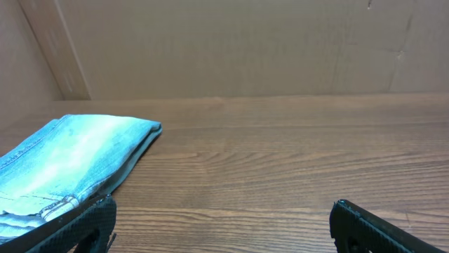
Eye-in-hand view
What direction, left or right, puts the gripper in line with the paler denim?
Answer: left
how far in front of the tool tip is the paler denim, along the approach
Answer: approximately 205 mm
